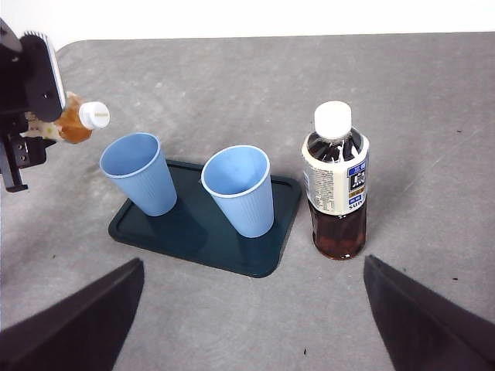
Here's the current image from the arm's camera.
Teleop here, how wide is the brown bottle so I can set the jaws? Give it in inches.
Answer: 2.3 inches
